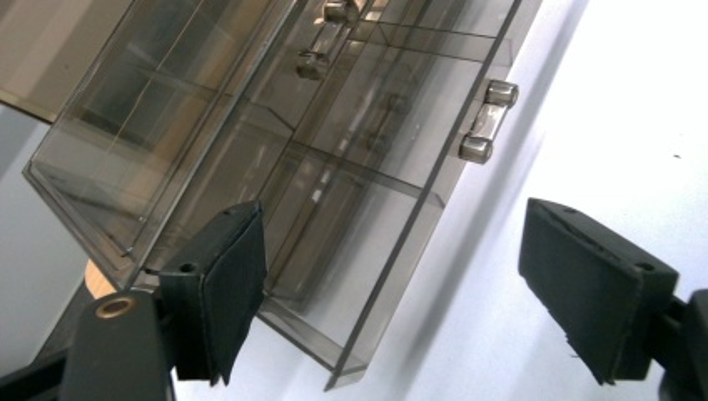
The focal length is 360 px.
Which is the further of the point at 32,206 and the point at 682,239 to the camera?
the point at 32,206

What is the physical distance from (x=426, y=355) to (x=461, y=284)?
37 millimetres

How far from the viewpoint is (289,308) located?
19.4cm

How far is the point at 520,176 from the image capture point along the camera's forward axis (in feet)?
0.585

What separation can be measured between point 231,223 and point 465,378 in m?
0.131

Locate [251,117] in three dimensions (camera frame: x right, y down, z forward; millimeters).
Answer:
(-39, -31, 137)

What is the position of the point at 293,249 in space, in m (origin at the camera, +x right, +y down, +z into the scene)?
(-0.031, 0.024, 0.181)

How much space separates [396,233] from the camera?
196mm

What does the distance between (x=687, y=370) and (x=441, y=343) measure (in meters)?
0.117

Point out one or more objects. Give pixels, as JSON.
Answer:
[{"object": "small chrome bar handle", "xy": [488, 121]}]

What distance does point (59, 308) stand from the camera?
44.72 inches

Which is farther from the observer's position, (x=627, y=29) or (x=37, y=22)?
(x=37, y=22)

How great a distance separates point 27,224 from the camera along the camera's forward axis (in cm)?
99.5

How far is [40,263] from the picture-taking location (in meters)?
1.054

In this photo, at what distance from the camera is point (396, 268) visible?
18.8 centimetres

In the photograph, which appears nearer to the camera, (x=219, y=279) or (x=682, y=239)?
(x=219, y=279)

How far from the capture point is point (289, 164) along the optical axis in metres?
0.161

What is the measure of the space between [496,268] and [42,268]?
134.1 cm
